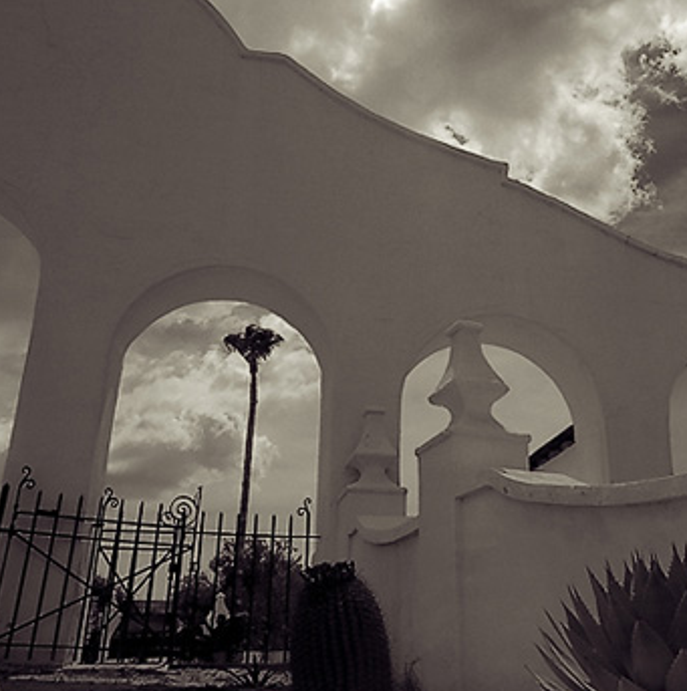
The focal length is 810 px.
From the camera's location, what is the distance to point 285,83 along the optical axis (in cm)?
1187

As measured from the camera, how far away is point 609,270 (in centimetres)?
1208

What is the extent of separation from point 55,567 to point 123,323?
2.91 meters

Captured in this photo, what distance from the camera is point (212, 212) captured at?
1093cm

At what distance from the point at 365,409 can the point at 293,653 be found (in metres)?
4.26

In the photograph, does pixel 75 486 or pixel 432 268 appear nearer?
pixel 75 486

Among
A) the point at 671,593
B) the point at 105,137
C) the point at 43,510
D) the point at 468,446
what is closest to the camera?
the point at 671,593

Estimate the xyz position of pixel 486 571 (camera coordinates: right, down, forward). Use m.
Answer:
(1.03, 1.61, 5.78)

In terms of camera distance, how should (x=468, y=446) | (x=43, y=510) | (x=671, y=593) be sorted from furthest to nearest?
(x=43, y=510), (x=468, y=446), (x=671, y=593)

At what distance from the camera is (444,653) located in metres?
6.09

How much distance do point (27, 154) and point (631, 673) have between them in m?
10.0

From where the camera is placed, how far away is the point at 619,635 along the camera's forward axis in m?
3.19

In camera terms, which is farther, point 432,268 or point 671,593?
point 432,268

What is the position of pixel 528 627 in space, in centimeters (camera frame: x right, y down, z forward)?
(121, 183, 526)

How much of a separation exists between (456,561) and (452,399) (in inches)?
48.9

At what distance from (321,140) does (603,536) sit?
27.0ft

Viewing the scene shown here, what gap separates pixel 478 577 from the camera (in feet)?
19.2

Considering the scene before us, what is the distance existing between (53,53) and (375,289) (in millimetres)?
5491

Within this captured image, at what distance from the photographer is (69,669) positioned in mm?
8733

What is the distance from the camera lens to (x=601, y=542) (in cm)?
483

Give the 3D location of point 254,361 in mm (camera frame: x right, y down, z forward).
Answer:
(-3121, 541, 29827)

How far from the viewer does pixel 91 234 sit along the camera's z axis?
10.6 meters
